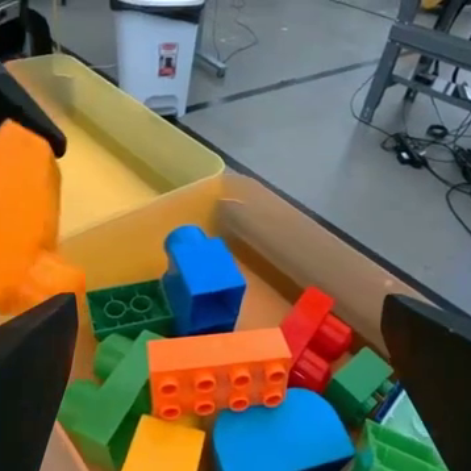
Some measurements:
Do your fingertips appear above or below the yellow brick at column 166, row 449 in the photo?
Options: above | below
above
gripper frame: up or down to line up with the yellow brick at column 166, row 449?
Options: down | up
down
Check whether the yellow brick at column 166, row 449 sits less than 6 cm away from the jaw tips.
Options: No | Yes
No
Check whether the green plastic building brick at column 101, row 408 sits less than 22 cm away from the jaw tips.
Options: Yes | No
Yes
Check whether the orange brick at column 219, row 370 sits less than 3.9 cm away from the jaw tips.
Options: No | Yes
No
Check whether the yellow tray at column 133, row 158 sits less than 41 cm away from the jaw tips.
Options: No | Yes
Yes
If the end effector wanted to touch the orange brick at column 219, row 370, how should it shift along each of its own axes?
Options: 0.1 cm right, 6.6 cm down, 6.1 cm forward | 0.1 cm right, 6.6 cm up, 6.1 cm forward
0.1 cm right, 6.6 cm down, 6.1 cm forward
